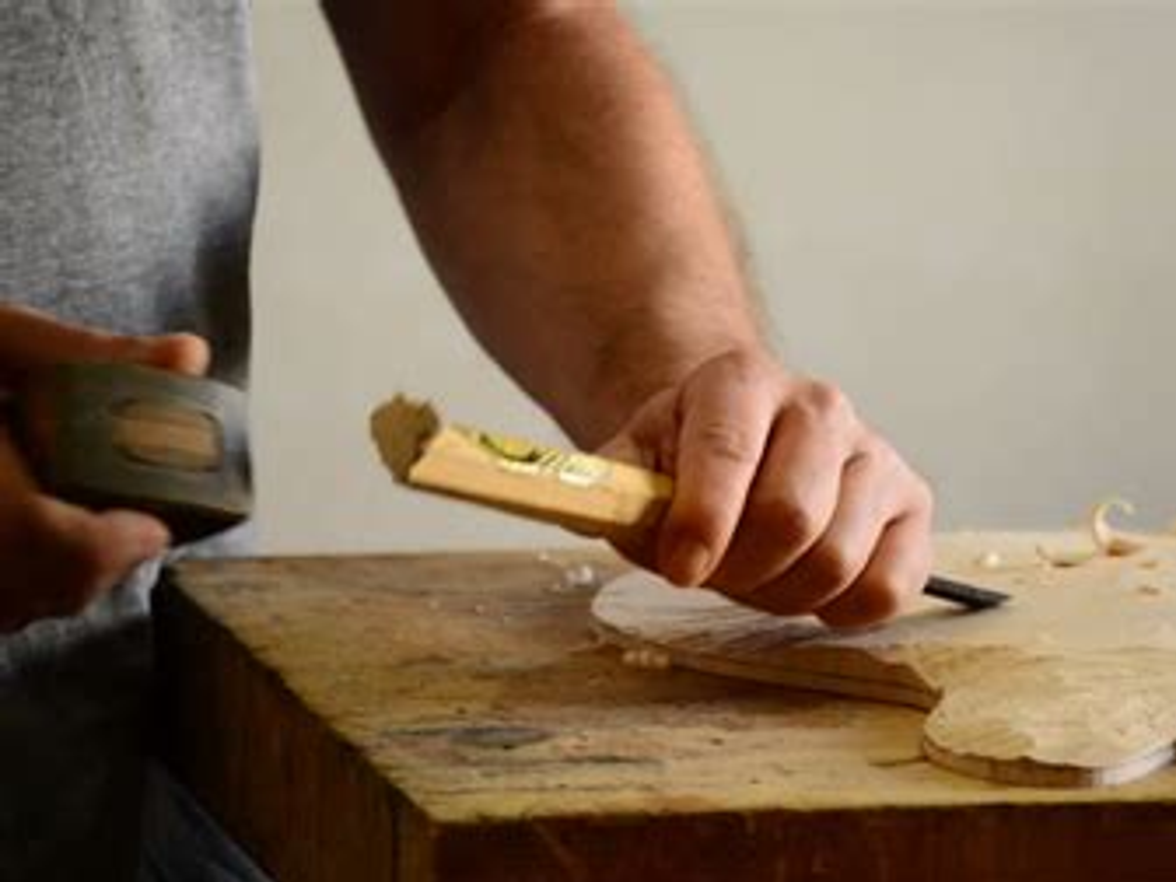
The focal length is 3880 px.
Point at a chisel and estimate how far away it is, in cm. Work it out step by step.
Location: (547, 481)
Opposite edges: (372, 432), (1002, 600)
Size in the image = √((1002 − 372)² + (600 − 432)²) = 652 px
Actual size ≈ 25.0 cm
Depth = focal length × actual size ÷ size in the image = 3880 × 25.0 ÷ 652 = 148.8 cm
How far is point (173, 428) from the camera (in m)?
1.423
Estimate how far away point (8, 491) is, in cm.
141.6
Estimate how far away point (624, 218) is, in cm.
193.9
